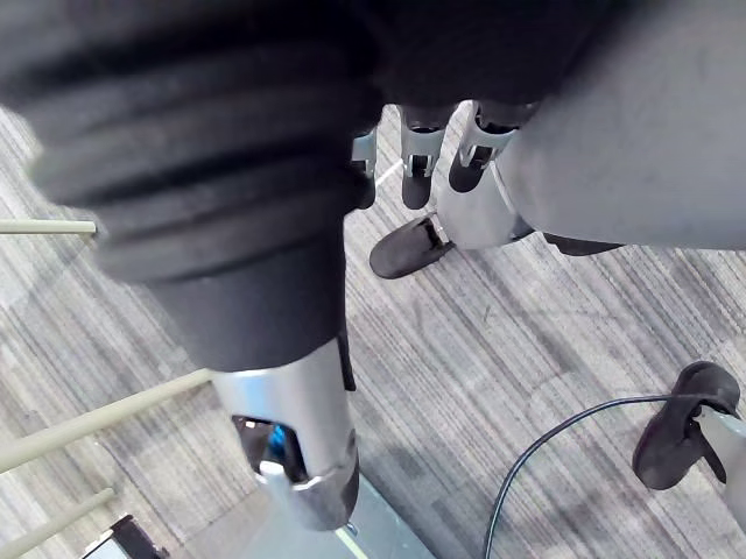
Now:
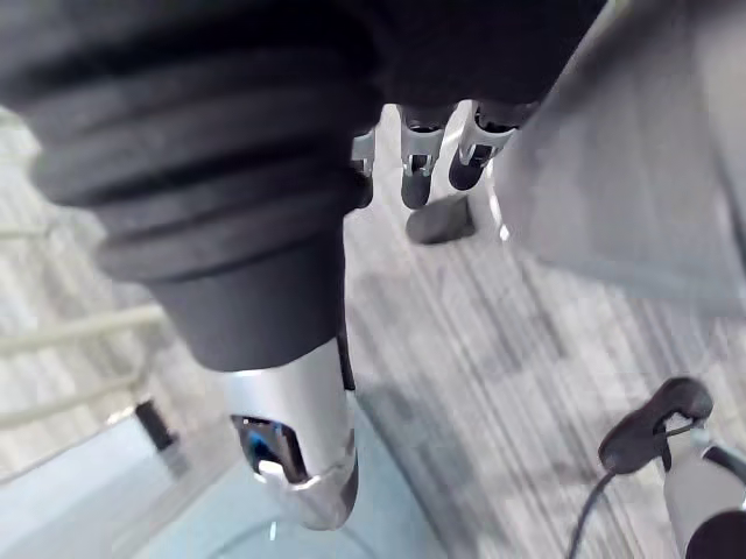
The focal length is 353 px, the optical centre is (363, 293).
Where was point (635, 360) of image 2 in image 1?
[643, 356]
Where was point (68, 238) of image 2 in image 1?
[18, 350]
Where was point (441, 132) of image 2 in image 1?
on the gripper
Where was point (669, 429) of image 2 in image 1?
[703, 426]
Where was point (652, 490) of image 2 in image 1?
[703, 500]
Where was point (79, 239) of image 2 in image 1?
[31, 348]
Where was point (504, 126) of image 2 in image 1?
on the gripper
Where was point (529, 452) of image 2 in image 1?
[560, 485]
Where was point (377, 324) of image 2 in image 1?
[361, 375]
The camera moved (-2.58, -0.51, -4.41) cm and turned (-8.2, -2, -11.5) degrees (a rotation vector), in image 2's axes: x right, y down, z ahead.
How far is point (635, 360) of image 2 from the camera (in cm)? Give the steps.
Match in image 1: (643, 356)
Lens distortion: small
With the camera's turn undone = (643, 356) rotated by (8.2, 2, 11.5) degrees = (642, 362)
Disparity in x = 642 - 635 = 7 px, too small to triangulate
Estimated depth ≈ 52.6 cm
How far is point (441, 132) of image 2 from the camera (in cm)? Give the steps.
Match in image 1: it moves with the camera, so can't triangulate
Estimated depth ≈ 14.0 cm
